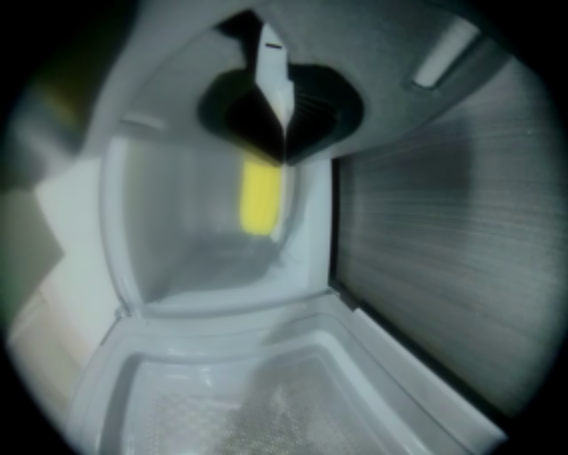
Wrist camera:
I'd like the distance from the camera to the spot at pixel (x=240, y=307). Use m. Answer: 0.125
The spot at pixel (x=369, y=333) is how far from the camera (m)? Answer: 0.079
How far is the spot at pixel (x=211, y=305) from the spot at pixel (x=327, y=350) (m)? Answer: 0.118
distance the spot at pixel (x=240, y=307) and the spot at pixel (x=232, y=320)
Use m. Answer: 0.018
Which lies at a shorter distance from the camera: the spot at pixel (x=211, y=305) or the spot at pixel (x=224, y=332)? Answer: spot at pixel (x=224, y=332)
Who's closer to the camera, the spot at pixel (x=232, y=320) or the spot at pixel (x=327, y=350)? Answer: spot at pixel (x=327, y=350)
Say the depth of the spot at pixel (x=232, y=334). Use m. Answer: 0.093
